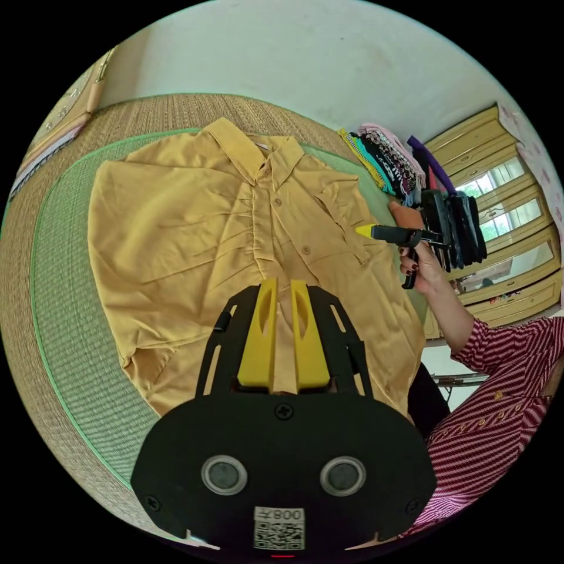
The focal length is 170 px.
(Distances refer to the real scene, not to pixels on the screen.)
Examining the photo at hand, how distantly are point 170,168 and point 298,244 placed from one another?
0.754 ft

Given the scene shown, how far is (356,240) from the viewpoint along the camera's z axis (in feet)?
1.099

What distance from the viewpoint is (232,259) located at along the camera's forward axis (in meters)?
0.191

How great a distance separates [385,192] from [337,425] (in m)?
0.874

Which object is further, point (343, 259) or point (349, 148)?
point (349, 148)

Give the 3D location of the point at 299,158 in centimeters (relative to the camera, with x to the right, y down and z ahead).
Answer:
(3.3, -26.9, 28.5)

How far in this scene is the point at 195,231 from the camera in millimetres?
175

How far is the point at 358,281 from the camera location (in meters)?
0.301

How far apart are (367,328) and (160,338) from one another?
0.311 meters

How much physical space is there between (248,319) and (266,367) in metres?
0.030

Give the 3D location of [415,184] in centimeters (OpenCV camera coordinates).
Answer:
(62.8, -49.0, 54.7)

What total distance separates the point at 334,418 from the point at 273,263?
0.191 meters

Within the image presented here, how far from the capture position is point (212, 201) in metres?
0.193

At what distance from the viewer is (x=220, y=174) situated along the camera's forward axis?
20.6 centimetres

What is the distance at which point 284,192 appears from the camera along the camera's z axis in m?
0.260

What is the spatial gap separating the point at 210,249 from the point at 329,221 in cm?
23.0

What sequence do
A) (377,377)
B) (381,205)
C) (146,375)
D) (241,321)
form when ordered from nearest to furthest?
(241,321), (146,375), (377,377), (381,205)

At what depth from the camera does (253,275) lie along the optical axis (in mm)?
201

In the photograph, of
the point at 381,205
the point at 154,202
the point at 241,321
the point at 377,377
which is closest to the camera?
the point at 241,321

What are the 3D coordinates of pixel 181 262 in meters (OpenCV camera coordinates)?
(-0.112, -0.027, 0.160)

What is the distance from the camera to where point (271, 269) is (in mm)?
214

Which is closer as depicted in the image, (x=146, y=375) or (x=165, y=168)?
(x=146, y=375)
